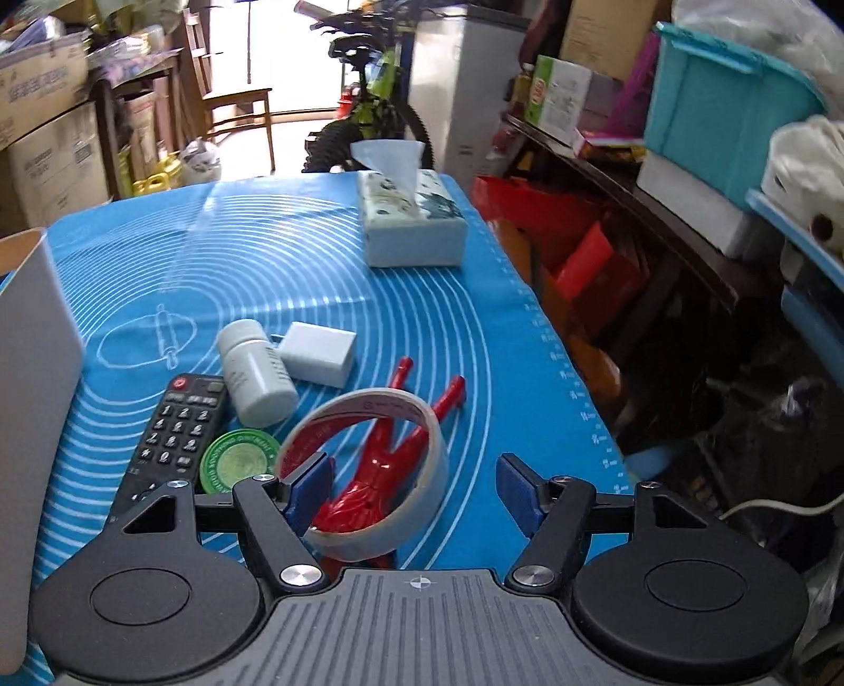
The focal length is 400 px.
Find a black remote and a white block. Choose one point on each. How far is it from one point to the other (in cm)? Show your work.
Black remote: pixel (169, 428), depth ≈ 19.8 cm
White block: pixel (319, 351), depth ≈ 24.7 cm
Difference in the image plane ≈ 9.6 cm
Depth difference = 24.7 − 19.8 = 4.9 cm
Distance = √(difference in the image plane² + depth difference²) = √(9.6² + 4.9²) = 10.8 cm
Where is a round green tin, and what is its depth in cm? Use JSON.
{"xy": [240, 459], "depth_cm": 19.1}
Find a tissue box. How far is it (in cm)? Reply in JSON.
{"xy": [414, 222], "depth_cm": 32.5}
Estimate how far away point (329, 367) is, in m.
0.243
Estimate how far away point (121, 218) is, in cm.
40.7
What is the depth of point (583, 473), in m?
0.232
